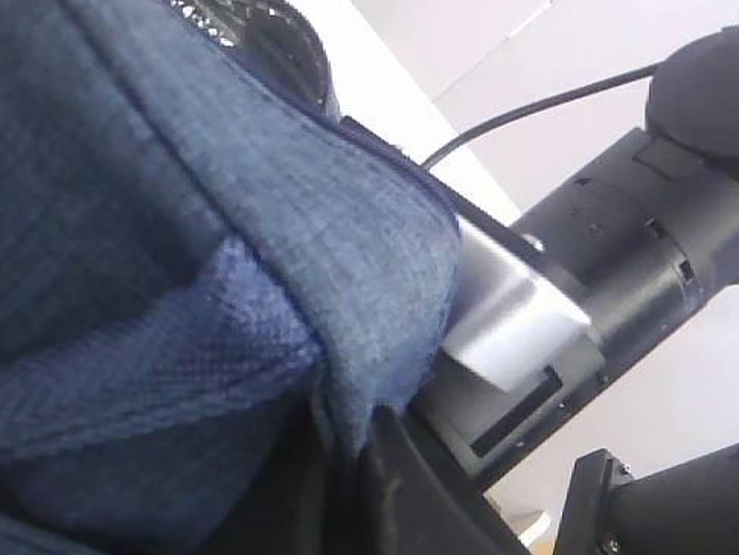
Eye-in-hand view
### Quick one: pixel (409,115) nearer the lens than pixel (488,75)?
Yes

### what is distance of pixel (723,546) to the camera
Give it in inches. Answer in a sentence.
It's about 14.9 inches away.

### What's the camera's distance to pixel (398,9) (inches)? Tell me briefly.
Around 41.8 inches.

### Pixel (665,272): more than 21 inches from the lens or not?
No

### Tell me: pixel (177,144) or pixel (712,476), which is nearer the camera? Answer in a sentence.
I'd say pixel (177,144).

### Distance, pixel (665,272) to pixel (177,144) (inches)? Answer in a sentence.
The distance is about 7.3 inches.

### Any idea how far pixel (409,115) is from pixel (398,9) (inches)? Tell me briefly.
approx 17.8 inches

